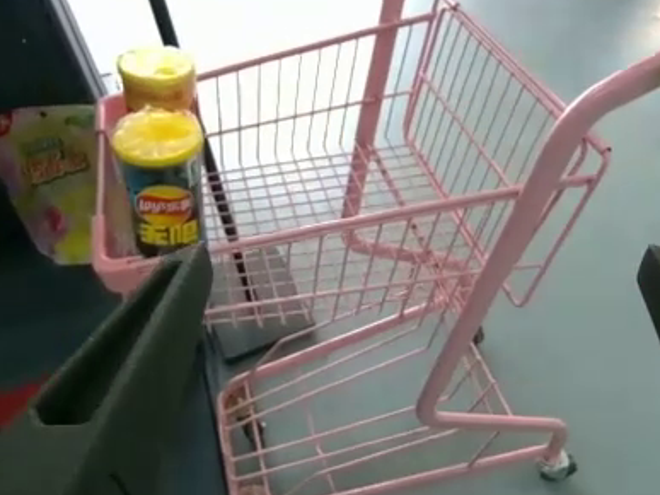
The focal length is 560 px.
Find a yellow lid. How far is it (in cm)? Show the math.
Location: (156, 135)
Opposite edges: (113, 137), (202, 137)
Size in the image = 202 - 113 = 89 px
Actual size ~ 6.5 cm
Distance from the camera = focal length * actual size / size in the image = 560 * 6.5 / 89 = 40.9 cm
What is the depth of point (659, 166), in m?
1.773
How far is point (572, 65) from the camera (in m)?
2.270
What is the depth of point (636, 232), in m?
1.583
